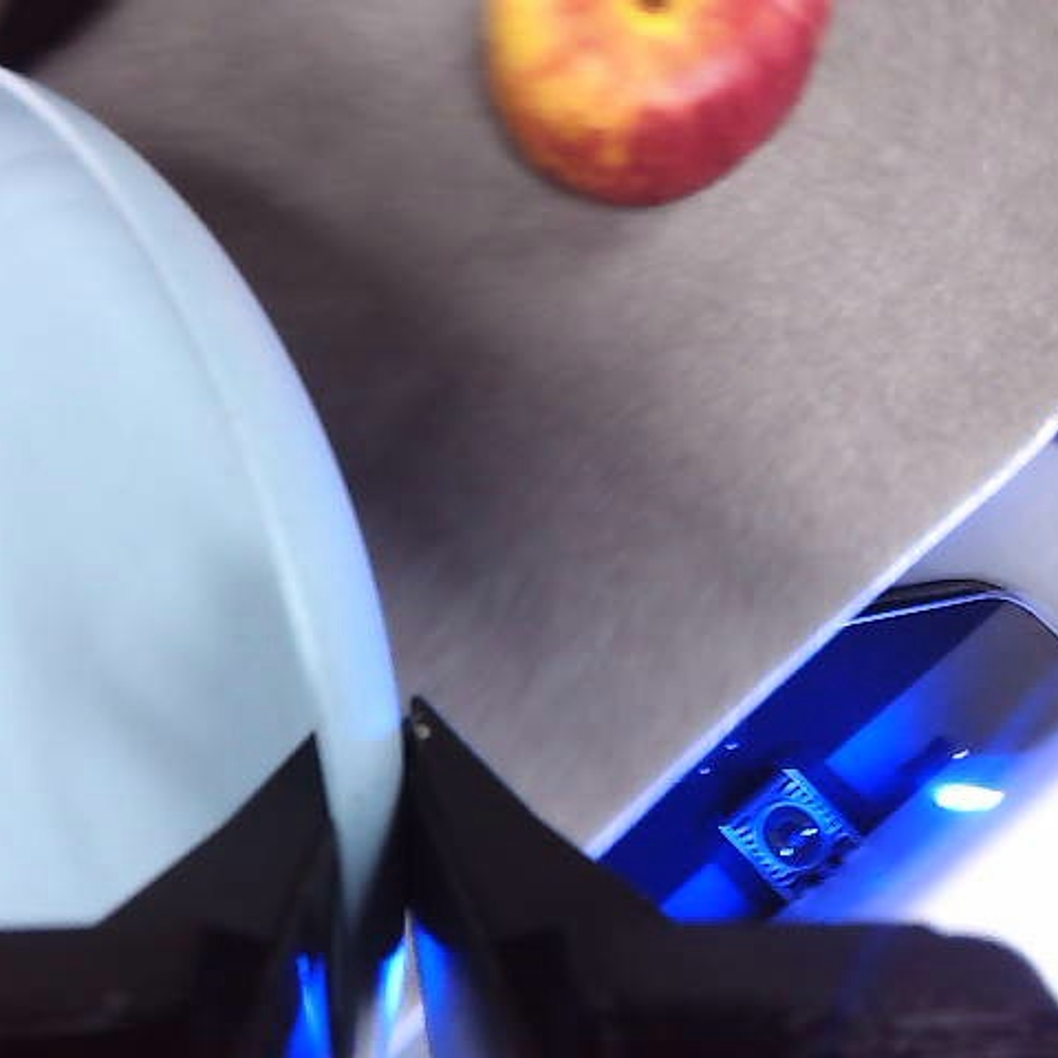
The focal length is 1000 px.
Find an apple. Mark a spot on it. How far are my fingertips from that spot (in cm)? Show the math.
Where the fingertips would meet: at (381, 732), depth ≈ 13.3 cm
Apple: at (633, 100), depth ≈ 19.4 cm
Ahead = object depth − fingertip depth = 19.4 − 13.3 = 6.1 cm
Right of the fingertips ≈ 4.8 cm
Down from the fingertips ≈ -11.0 cm
Total distance = √(ahead² + right² + down²) = √(6.1² + 4.8² + (-11.0)²) = 13.5 cm
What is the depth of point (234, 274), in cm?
11.5
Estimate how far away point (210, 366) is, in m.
0.099
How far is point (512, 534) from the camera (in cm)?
24.6
